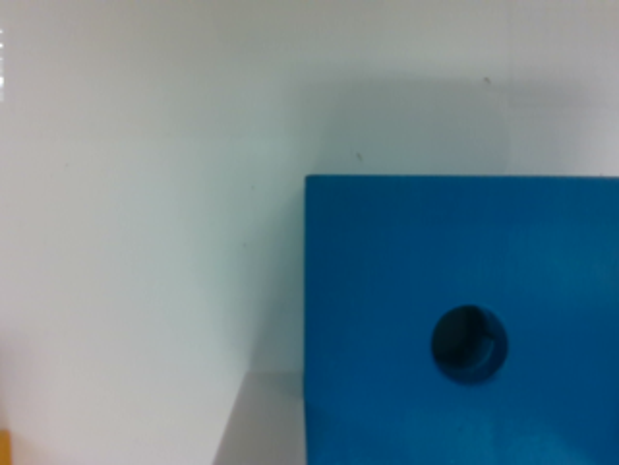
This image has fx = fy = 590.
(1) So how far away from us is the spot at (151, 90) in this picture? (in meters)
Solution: 0.150 m.
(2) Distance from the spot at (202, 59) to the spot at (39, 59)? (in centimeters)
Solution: 4.0 cm.
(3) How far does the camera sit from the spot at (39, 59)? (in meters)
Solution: 0.149 m.
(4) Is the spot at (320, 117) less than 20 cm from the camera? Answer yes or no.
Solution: Yes.
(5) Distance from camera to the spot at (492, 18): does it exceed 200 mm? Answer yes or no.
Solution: No.
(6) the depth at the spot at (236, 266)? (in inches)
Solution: 6.0 in.
